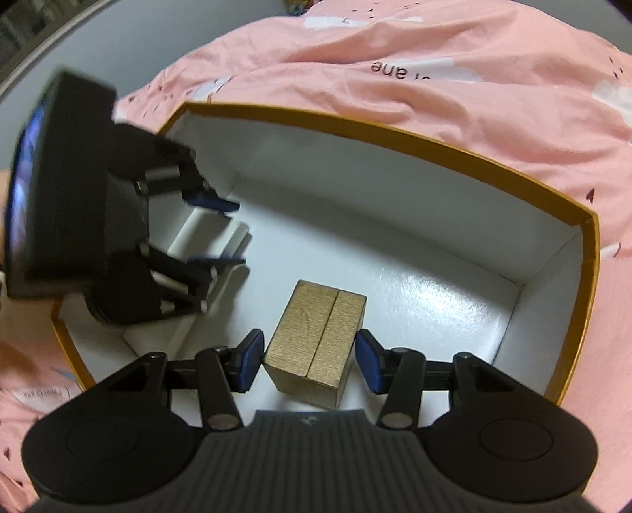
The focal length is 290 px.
> Locate a brown box and estimate the distance from the camera (inches). If it isn't there, say "not visible".
[316, 347], 5 inches
> Do you have the pink bedspread in sight?
yes
